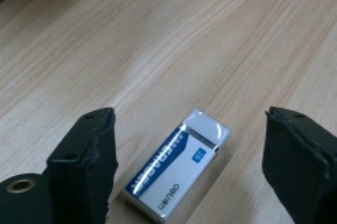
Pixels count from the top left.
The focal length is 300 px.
Please work out how wide the blue-and-white sleeve at pixel 178,165 is. Measure in millimetres. Return JSON.
Answer: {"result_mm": 17}
Need the blue-and-white sleeve at pixel 178,165's length. Measure in millimetres. Return JSON.
Answer: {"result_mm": 42}
the depth at the blue-and-white sleeve at pixel 178,165? Measure in millimetres. Return JSON.
Answer: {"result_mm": 104}
